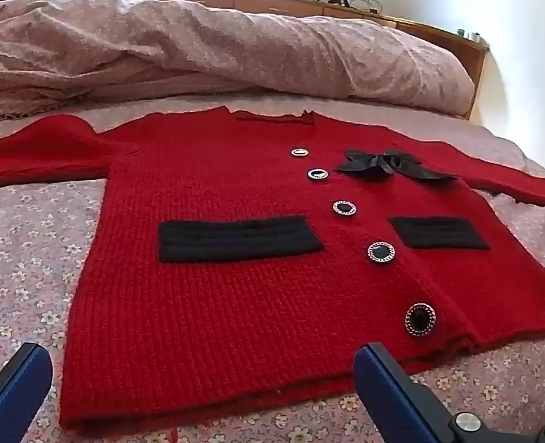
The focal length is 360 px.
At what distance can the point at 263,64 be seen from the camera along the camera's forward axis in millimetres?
653

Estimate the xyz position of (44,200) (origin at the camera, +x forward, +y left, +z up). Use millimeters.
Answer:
(284, 206, 21)

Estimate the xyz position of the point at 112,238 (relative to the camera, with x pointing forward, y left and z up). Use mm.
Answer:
(242, 114, -12)

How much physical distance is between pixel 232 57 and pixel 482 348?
1.963ft

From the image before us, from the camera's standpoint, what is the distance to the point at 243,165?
38.7cm

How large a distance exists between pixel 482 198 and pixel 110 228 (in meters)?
0.413

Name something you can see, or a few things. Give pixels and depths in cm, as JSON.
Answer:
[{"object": "rolled pink quilt", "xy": [144, 57], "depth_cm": 54.2}, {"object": "small red knitted cardigan", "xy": [233, 283], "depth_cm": 22.9}, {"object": "black bow", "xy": [380, 163], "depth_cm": 43.7}]

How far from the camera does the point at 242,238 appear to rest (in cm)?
26.7

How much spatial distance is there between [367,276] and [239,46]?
1.724 feet

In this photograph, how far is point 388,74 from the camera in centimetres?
79.4

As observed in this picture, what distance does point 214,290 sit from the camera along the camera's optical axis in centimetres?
22.0

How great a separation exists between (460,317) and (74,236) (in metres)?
0.289

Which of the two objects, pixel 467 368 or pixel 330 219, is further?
pixel 330 219

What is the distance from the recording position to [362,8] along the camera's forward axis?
246.6 centimetres

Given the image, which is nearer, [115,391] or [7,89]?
[115,391]

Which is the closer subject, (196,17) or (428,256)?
(428,256)

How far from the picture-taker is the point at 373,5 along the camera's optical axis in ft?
7.877

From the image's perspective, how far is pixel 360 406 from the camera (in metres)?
0.175
